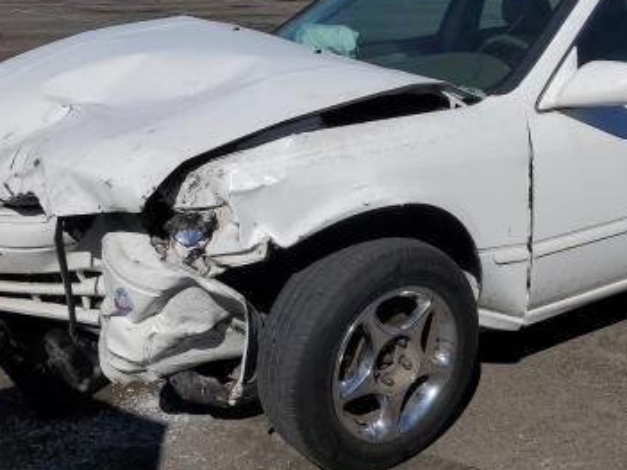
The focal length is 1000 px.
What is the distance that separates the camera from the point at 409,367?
3148mm

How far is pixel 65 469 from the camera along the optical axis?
3287 mm

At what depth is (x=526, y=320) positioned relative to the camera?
3.41 m

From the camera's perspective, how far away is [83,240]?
3028mm

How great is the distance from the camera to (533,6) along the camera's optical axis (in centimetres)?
360

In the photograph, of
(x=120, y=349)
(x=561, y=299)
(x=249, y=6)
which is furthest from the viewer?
(x=249, y=6)

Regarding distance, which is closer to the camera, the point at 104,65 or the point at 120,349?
the point at 120,349

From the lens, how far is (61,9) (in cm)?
2576

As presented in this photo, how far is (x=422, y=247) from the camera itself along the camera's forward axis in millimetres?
2993

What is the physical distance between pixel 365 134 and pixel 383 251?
344 mm

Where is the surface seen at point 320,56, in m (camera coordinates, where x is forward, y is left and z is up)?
(3.49, -0.03, 0.63)

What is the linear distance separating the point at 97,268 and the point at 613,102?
167cm

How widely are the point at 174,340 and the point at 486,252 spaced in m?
1.04

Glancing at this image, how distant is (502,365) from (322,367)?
4.24 ft

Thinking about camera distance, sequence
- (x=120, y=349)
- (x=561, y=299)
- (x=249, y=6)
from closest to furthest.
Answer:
(x=120, y=349), (x=561, y=299), (x=249, y=6)

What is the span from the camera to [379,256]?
2.89 m

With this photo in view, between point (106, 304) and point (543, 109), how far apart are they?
1.50 metres

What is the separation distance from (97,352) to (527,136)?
5.05ft

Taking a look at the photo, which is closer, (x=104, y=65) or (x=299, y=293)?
(x=299, y=293)

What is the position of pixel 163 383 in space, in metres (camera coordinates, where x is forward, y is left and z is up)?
(3.85, 0.56, -0.56)

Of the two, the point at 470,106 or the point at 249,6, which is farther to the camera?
the point at 249,6

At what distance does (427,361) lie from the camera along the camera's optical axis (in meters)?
3.18

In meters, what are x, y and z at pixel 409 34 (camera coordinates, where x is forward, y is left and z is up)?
(3.99, -0.39, 0.81)
